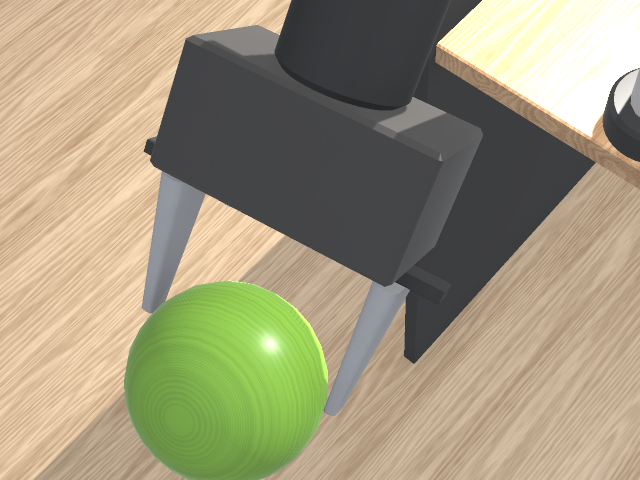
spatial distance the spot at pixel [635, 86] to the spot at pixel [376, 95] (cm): 57
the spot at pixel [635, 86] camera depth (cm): 84
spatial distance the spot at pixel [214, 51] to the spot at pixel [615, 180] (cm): 148
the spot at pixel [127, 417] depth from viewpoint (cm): 156
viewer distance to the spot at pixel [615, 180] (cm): 172
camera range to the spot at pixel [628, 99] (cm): 86
